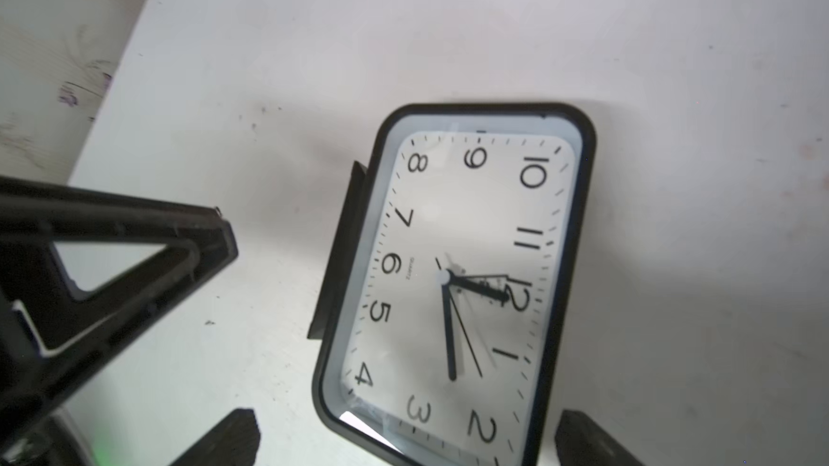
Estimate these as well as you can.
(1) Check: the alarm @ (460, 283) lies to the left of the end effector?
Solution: No.
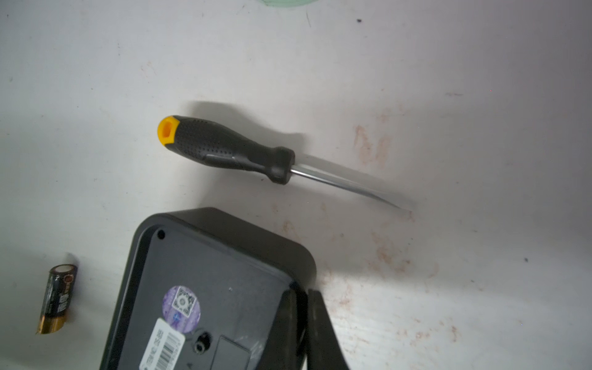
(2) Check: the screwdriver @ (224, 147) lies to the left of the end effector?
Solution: Yes.
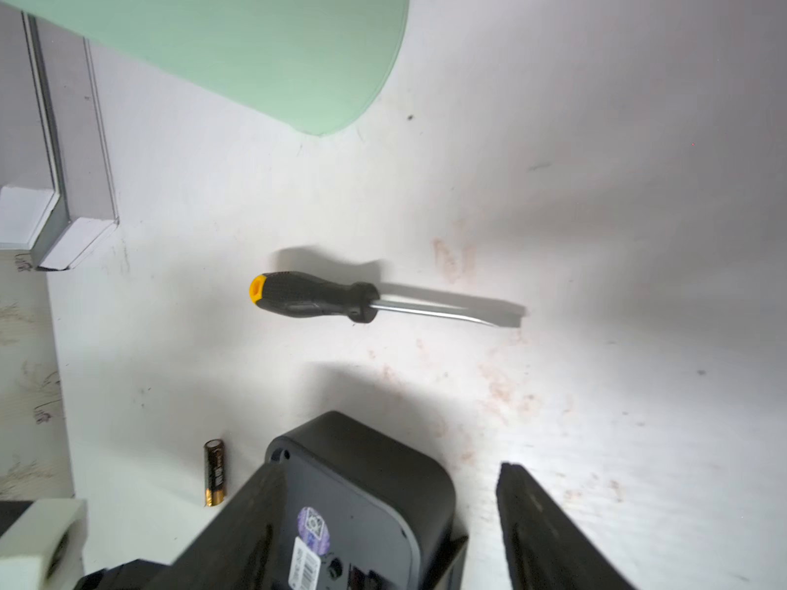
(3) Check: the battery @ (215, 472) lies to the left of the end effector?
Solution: Yes.
